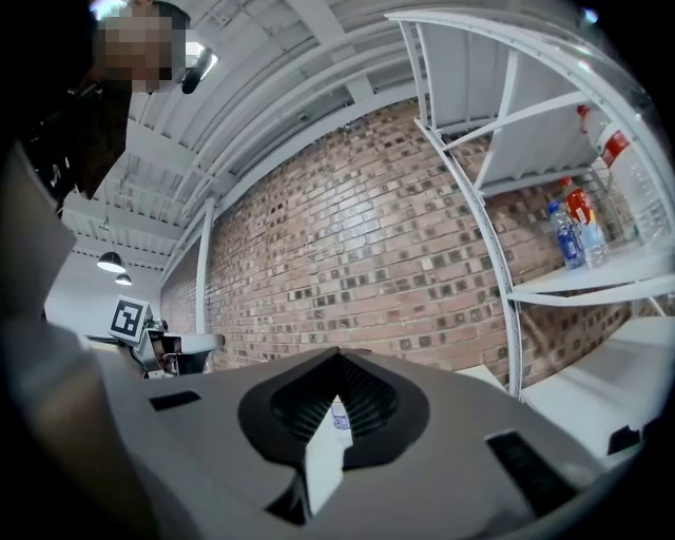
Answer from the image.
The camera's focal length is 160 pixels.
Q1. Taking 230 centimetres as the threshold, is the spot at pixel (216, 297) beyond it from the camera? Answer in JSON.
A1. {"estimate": false}

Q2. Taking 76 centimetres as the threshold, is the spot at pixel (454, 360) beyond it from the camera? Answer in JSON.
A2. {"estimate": false}

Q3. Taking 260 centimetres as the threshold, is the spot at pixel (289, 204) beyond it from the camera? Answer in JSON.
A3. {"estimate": false}

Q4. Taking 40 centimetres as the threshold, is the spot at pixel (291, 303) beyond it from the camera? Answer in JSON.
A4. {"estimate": true}

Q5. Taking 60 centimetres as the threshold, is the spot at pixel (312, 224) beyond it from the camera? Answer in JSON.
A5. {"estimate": true}

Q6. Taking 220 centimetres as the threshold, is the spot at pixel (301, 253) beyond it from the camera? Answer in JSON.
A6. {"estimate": false}

